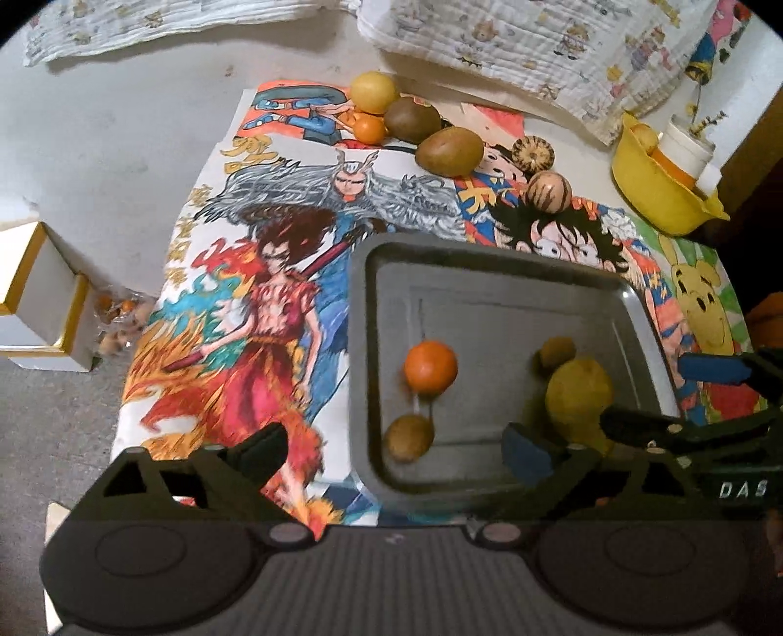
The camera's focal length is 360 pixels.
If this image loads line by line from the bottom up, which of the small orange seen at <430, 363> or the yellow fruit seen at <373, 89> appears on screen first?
The small orange
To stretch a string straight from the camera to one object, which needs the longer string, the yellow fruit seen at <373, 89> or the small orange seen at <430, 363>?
The yellow fruit
